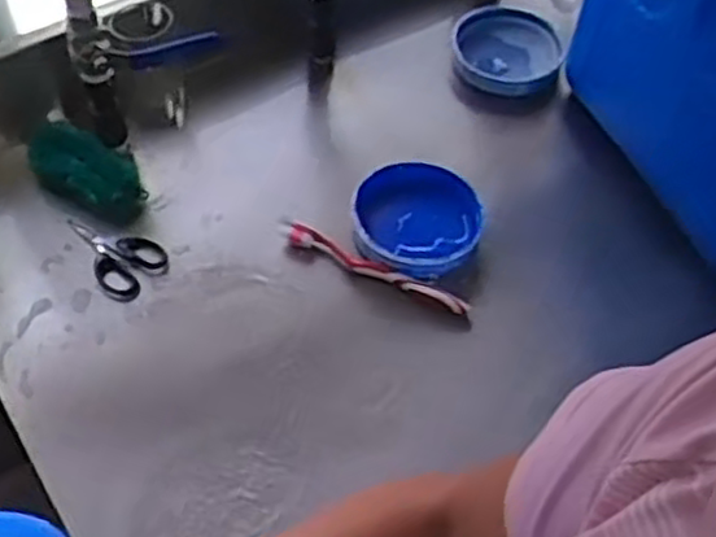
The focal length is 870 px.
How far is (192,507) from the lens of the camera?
0.654m

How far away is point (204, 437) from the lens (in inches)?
27.03

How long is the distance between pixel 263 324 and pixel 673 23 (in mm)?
426

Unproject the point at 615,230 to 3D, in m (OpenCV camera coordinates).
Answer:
(0.239, -0.035, 0.813)

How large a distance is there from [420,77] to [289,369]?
45.1cm

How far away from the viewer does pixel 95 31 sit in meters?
0.750

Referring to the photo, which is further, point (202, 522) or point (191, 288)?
point (191, 288)

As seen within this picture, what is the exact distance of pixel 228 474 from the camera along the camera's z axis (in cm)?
67.2

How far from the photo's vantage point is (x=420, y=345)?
74.7 centimetres

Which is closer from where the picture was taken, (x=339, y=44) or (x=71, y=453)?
(x=71, y=453)

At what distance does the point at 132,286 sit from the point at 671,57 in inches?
19.98

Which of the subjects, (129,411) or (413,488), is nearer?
(413,488)

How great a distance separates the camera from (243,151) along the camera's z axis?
0.981m

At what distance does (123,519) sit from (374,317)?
0.268 m

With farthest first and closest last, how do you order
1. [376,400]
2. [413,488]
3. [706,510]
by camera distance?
[376,400] → [413,488] → [706,510]

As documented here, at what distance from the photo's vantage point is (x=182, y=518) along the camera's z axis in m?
0.648

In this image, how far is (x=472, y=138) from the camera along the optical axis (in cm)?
102.2

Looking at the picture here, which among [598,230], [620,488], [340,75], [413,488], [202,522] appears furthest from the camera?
[340,75]

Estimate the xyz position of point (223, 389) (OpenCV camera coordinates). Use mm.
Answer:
(-111, 100, 712)

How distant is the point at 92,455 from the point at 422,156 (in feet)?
1.773

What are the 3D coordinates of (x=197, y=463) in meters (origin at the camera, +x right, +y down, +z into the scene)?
(-0.125, 0.153, 0.674)

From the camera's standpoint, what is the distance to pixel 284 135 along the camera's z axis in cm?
98.6

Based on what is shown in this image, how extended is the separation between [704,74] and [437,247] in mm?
269
